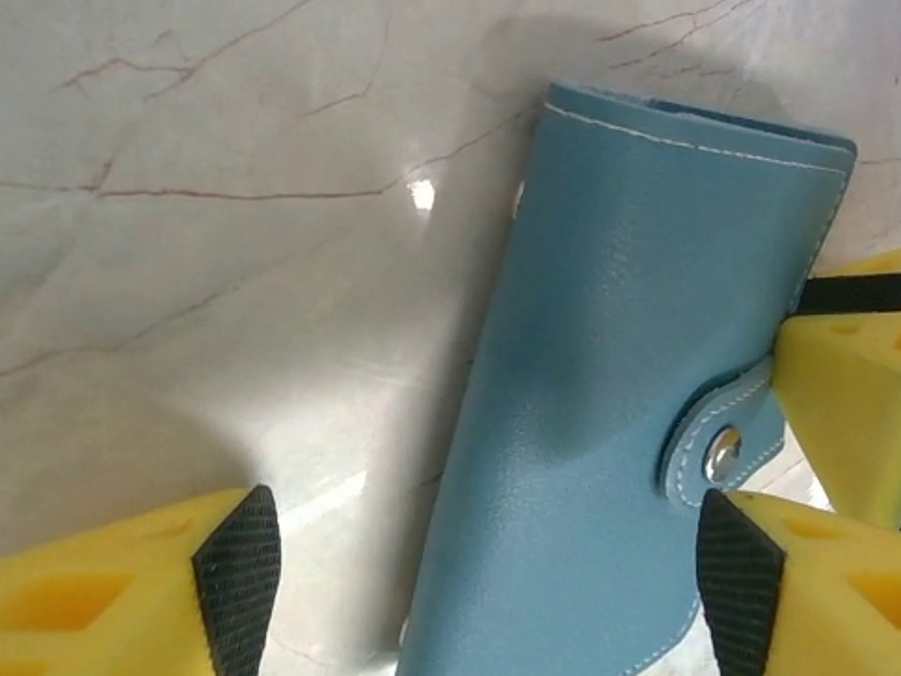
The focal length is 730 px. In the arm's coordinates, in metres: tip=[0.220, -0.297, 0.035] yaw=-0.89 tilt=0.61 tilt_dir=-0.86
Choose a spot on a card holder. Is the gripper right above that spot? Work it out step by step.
Card holder: pixel (672, 222)
Going straight down, the gripper lands at: (456, 494)
Gap right in the picture ≈ 0.028 m
Gap up in the picture ≈ 0.035 m
Picture right, in the arm's axes = (cos(yaw), sin(yaw)) = (cos(-0.89), sin(-0.89)) = (0.629, -0.777)
Picture up, in the arm's axes = (-sin(yaw), cos(yaw)) = (0.777, 0.629)
Move = gap right · picture right + gap up · picture up = 0.028 · (0.629, -0.777) + 0.035 · (0.777, 0.629) = (0.045, 0.000) m
Goal = tip + move = (0.220, -0.297) + (0.045, 0.000) = (0.265, -0.297) m
Length of the move = √(0.045² + 0.000²) = 0.045 m
Lined up (within 0.02 m)? 0.045 ≥ 0.02, so no
